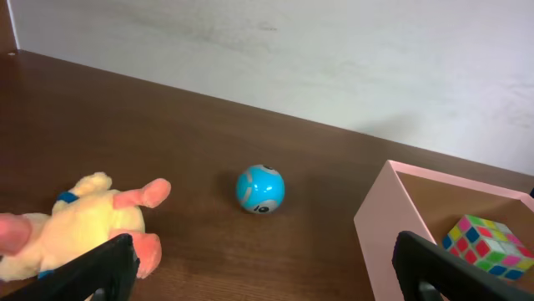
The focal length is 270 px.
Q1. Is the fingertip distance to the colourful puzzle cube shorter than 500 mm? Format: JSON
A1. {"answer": true}

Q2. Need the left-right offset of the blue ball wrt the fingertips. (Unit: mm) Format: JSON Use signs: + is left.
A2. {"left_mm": 8}

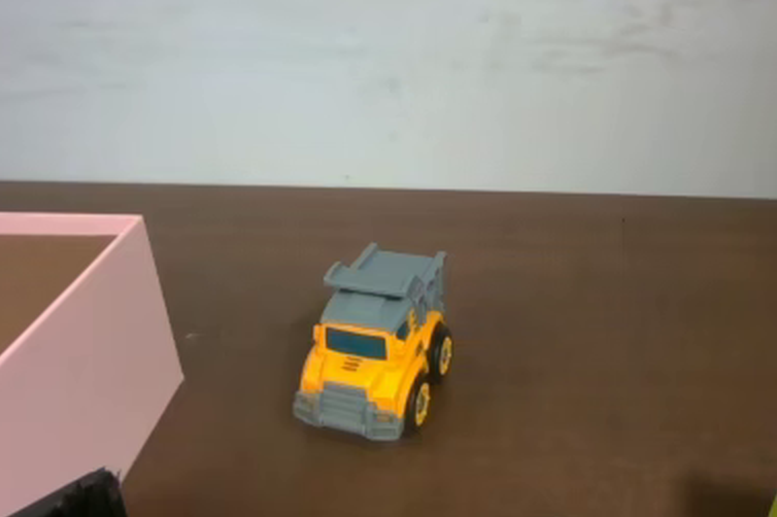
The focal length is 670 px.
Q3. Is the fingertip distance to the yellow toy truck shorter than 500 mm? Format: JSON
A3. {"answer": true}

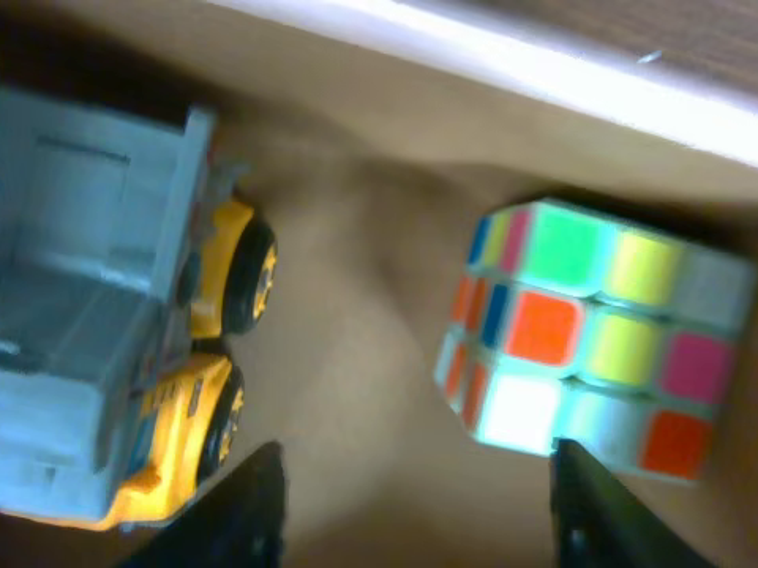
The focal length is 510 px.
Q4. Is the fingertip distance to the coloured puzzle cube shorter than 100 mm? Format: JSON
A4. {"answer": true}

